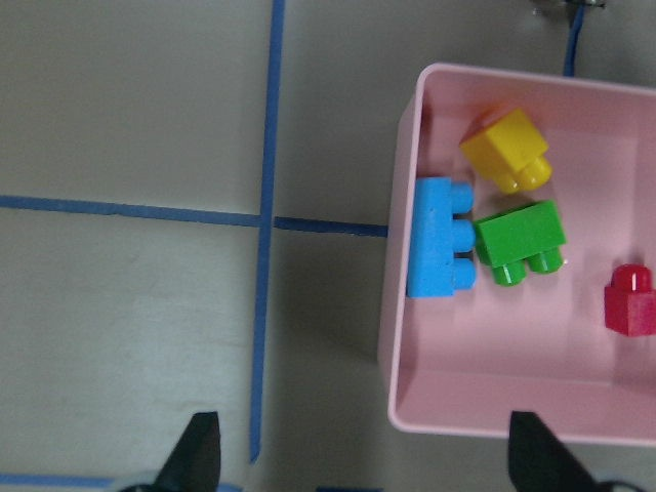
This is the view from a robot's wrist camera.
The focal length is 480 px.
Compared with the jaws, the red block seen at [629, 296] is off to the right.
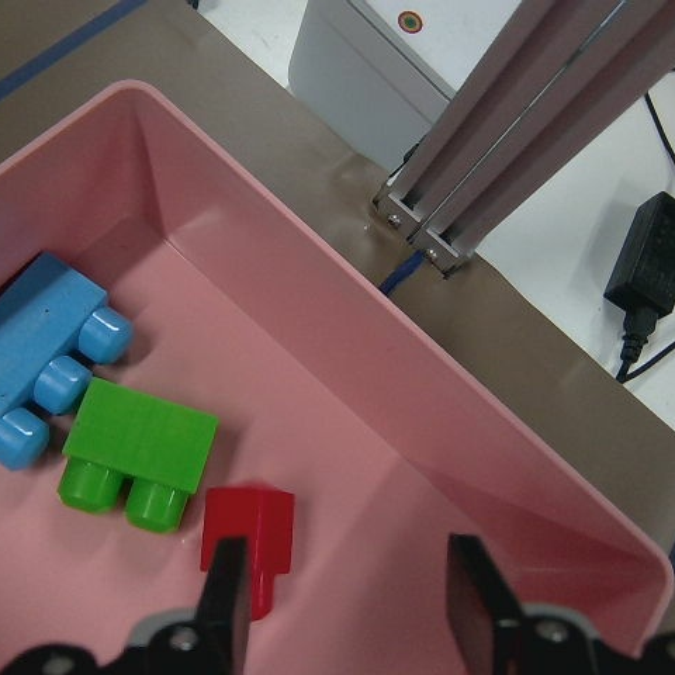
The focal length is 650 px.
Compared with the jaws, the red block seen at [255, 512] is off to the left.
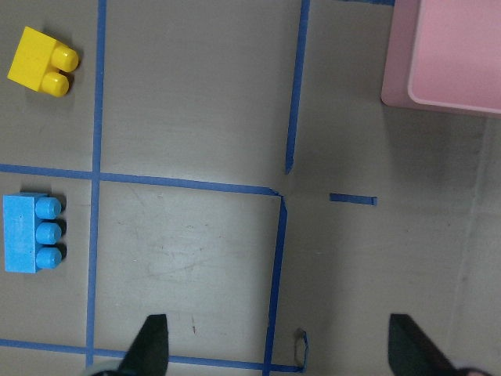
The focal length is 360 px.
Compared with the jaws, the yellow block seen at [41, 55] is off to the left.
